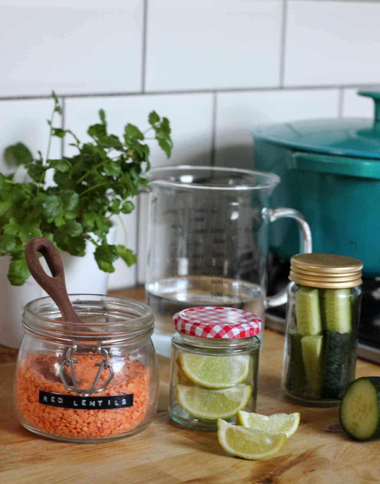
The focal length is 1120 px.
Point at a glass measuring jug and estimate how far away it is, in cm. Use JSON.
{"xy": [210, 239], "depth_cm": 104.2}
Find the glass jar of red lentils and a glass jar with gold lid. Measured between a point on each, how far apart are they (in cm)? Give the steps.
Glass jar of red lentils: at (87, 370), depth ≈ 81.8 cm
Glass jar with gold lid: at (322, 328), depth ≈ 90.2 cm
Offset in the image plane ≈ 18.3 cm
Depth offset = 90.2 - 81.8 = 8.4 cm
Distance = √(offset in the image plane² + depth offset²) = √(18.3² + 8.4²) = 20.1 cm
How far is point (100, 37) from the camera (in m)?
1.12
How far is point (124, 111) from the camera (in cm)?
116.0
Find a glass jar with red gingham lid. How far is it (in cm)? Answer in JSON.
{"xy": [213, 365], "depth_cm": 84.7}
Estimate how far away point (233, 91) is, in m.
1.27
